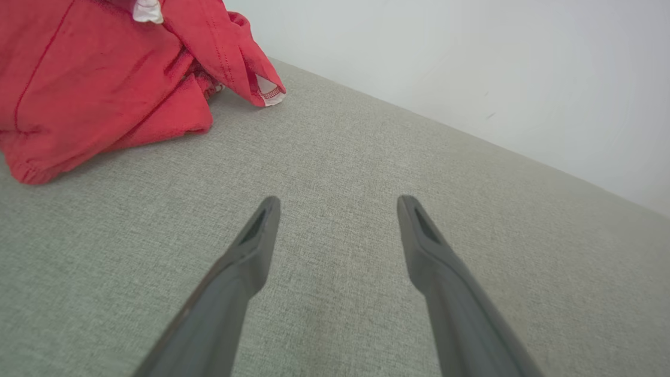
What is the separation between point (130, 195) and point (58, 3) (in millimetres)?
123

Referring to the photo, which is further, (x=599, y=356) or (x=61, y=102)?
(x=599, y=356)

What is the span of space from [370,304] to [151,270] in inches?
5.19

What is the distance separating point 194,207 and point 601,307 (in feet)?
1.106

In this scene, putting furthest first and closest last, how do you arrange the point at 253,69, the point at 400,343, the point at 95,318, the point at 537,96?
the point at 537,96
the point at 253,69
the point at 400,343
the point at 95,318

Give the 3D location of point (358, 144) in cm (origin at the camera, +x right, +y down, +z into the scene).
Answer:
(2.5, -4.5, 30.4)

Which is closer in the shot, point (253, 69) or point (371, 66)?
point (253, 69)

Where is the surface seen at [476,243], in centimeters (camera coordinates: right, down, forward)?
(12.0, 4.7, 24.5)

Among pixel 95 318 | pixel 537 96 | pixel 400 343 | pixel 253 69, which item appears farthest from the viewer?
pixel 537 96

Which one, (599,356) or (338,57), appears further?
(338,57)

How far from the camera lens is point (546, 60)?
0.517m

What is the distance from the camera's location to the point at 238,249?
8.3 centimetres

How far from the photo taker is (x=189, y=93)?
0.775ft

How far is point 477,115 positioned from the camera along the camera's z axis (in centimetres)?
59.0

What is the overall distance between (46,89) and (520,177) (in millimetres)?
455

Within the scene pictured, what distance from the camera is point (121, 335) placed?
14.0 centimetres

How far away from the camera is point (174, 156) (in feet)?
0.732

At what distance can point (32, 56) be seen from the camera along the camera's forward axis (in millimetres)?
158

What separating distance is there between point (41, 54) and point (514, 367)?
25.5 cm

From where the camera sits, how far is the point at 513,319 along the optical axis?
203 millimetres

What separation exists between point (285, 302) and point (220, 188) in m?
0.097

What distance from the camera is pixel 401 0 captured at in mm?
502

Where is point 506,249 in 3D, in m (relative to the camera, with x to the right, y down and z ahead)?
(0.150, 0.054, 0.250)
